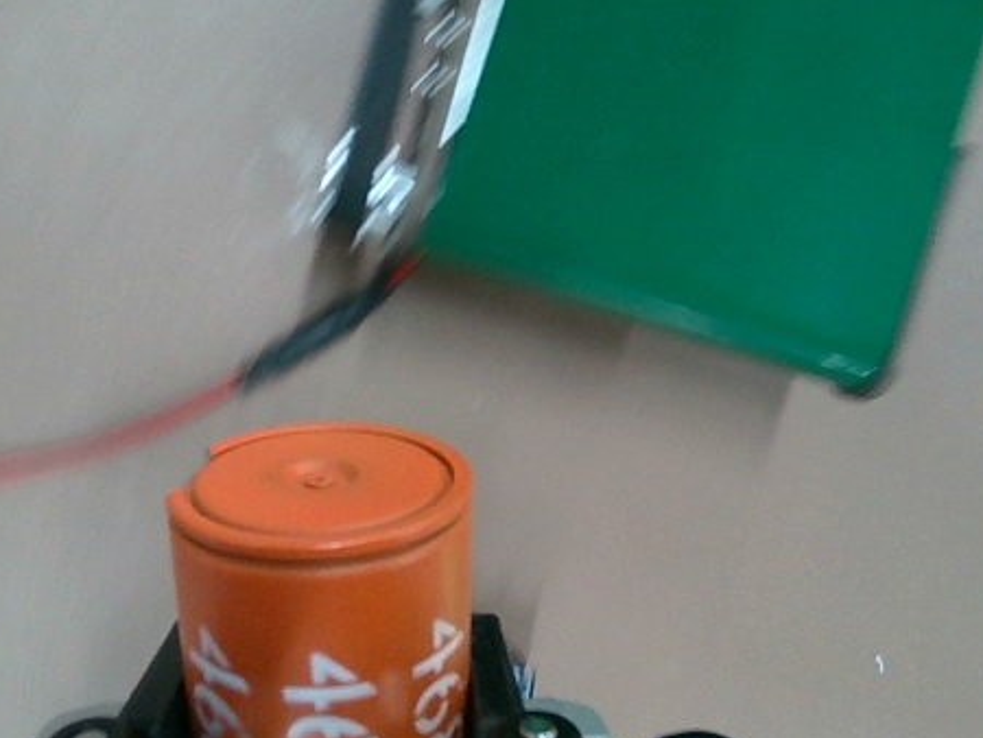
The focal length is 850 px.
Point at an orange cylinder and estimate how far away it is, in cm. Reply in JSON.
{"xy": [320, 538], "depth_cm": 10.5}
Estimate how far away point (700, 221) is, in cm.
23.6
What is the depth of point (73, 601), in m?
0.281
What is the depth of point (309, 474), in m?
0.124
